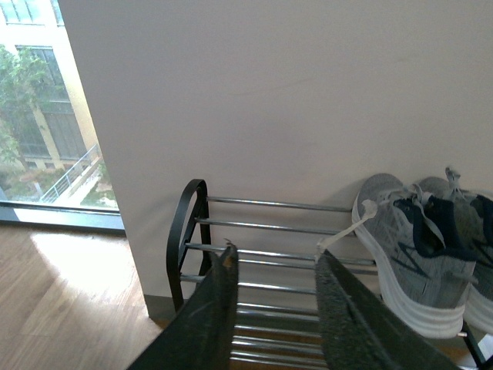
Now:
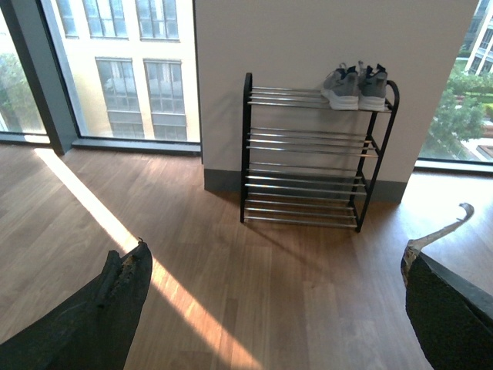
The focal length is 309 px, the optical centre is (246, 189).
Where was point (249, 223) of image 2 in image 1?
hidden
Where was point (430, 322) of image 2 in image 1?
on the gripper
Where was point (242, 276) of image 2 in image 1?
hidden
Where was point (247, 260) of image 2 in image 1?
hidden
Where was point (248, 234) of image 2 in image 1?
hidden
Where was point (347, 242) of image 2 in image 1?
hidden
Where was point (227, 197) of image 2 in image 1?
hidden
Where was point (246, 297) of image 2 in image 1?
hidden
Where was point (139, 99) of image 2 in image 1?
hidden
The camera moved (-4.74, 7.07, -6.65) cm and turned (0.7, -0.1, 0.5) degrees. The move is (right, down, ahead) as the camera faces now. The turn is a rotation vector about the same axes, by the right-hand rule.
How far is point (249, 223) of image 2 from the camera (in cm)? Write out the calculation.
Same point in image 1: hidden, so can't triangulate
Depth by eye ≈ 118.8 cm
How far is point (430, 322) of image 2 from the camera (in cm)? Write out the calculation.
Same point in image 1: it moves with the camera, so can't triangulate
Depth by eye ≈ 8.4 cm
